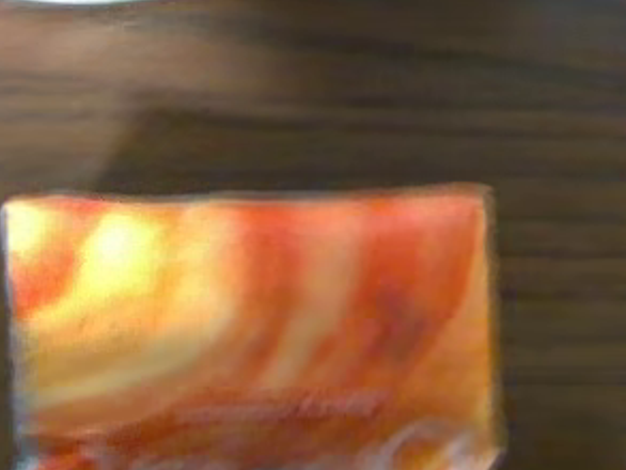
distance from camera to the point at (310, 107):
4.2 inches
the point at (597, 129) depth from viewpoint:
4.2 inches
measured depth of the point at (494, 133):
4.2 inches
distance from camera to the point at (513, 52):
4.3 inches
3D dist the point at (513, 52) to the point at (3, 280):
3.3 inches
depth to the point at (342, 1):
4.3 inches
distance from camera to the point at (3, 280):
4.1 inches
